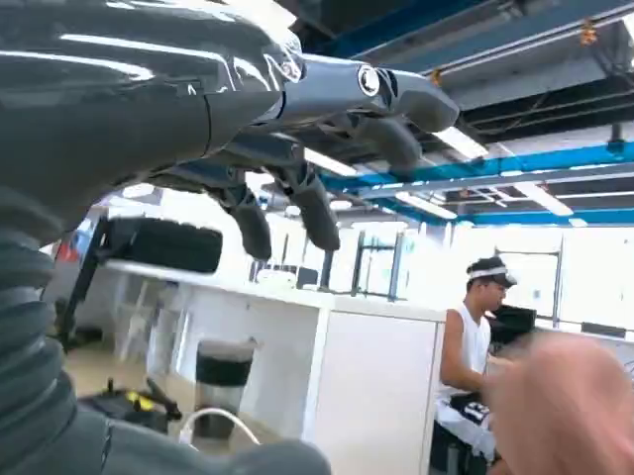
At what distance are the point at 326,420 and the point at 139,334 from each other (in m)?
0.88

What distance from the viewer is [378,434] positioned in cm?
43.9

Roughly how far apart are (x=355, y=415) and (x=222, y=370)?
10.77 inches

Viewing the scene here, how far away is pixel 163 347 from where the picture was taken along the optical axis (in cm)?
104.5

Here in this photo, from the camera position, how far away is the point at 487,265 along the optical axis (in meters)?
1.83

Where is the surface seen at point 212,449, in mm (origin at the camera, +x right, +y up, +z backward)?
(-146, -300, -604)

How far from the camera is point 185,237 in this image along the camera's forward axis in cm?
99.9

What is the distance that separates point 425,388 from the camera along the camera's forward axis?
0.48m

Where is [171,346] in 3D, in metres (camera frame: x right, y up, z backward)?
(-0.351, -0.266, -1.052)

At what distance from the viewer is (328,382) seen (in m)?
0.40

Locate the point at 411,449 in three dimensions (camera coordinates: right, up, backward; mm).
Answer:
(106, -238, -465)

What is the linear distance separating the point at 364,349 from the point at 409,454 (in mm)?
146

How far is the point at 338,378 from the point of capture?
40.9 centimetres

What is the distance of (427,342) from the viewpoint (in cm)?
48.2

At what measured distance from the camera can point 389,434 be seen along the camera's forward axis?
1.468ft
